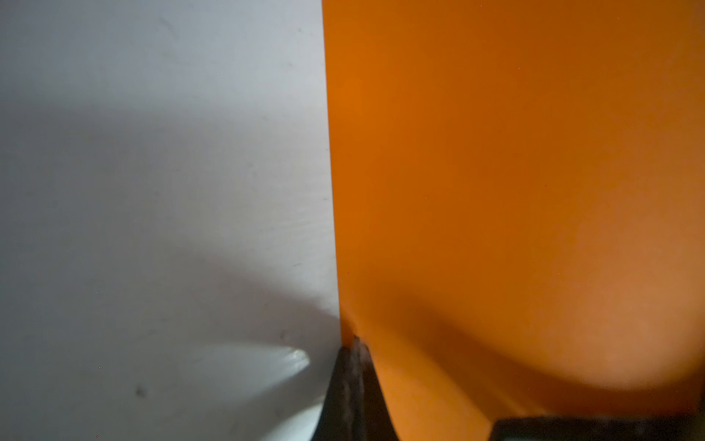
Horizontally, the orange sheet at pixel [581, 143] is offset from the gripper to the right.
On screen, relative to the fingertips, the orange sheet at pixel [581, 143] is higher.
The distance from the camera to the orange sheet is 5.3 centimetres.
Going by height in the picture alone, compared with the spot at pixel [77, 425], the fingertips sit higher.
